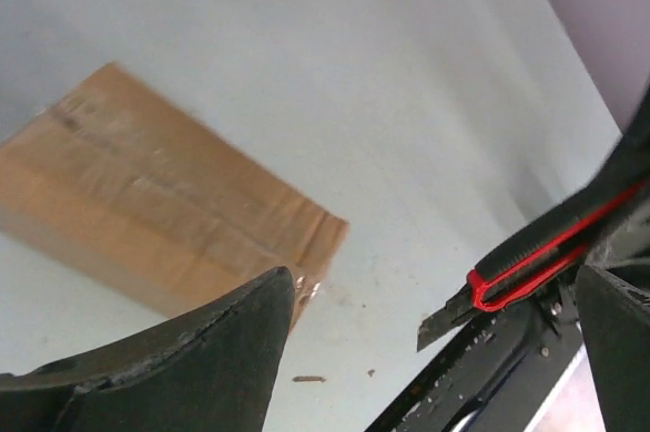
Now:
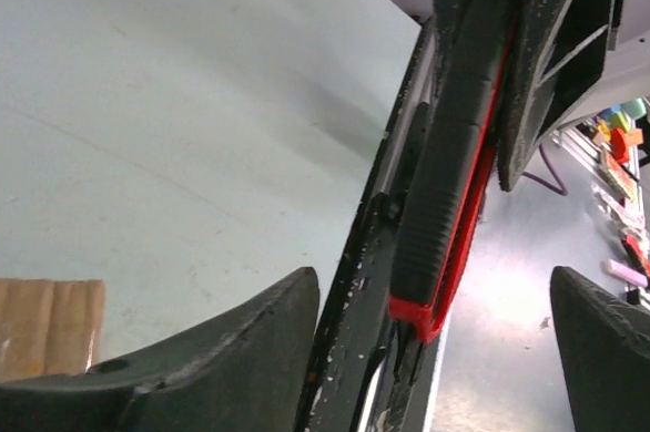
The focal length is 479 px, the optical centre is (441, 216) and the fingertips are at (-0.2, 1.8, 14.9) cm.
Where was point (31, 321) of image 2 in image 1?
[306, 227]
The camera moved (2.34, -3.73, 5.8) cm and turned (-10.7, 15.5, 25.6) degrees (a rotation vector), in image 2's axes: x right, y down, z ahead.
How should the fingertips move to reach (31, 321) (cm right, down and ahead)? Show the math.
In image 1: (306, 227)
Lens distortion: small
With the camera's turn undone = (306, 227) rotated by (10.7, -15.5, -25.6) degrees = (155, 231)
Parallax in x = 155 − 31 = 124 px
Pixels from centre = 155 − 441 = -286 px
Depth = (focal length × move right − pixels from centre × move ahead) / parallax = (479 × 2.34 − (-286) × 5.8) / 124 = (1120.86 − (-1658.8)) / 124 = 2779.66 / 124 = 22.4 cm
Right of the camera ≈ -19.5 cm
Down from the camera ≈ 5.0 cm
From the fingertips = (right, down, depth) − fingertips = (-19.5, 5.0, 22.4) − (-0.2, 1.8, 14.9) = (-19.3, 3.2, 7.5) cm
Would the fingertips close on that exact spot? no
